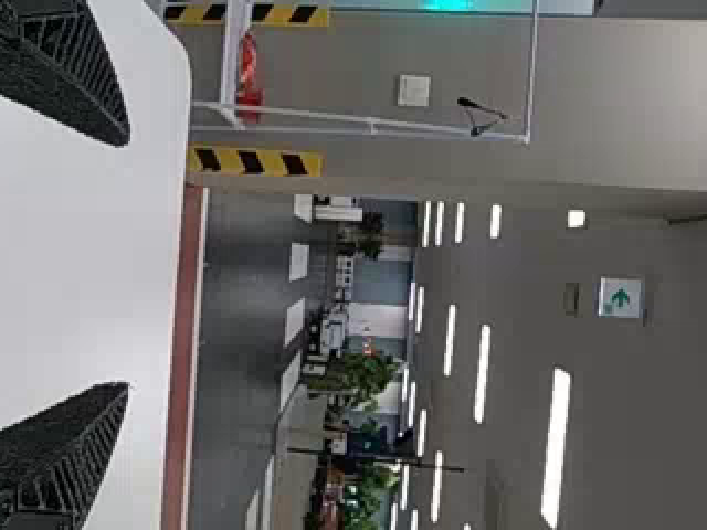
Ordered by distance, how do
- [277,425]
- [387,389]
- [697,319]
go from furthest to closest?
[387,389]
[277,425]
[697,319]

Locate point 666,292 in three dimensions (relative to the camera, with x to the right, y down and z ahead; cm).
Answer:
(171.8, 15.2, 275.5)

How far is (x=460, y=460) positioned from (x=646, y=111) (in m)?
6.231

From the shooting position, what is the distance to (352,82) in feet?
6.522

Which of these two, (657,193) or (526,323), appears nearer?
(657,193)

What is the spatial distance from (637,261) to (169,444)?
9.822ft

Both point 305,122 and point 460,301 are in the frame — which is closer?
point 305,122

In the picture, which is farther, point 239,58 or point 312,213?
point 312,213

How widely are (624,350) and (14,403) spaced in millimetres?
3466

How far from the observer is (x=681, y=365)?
8.487 feet

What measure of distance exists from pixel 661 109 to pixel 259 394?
4.326m

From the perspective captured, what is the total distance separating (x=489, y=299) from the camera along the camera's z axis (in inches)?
250.27

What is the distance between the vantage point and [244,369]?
4260 mm

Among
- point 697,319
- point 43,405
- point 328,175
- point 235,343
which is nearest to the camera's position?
point 43,405

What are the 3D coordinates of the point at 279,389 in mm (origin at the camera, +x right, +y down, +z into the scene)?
(-983, 1643, 6251)

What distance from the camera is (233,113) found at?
1757mm

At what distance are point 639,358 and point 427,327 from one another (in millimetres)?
6084

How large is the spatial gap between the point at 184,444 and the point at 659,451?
8.789 feet

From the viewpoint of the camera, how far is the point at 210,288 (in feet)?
10.503

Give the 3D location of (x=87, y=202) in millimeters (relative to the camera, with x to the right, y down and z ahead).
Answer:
(-200, -47, 345)

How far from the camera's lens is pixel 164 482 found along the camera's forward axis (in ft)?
8.543

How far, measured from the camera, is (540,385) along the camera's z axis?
443.6cm

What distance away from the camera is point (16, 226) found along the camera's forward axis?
10.82 inches
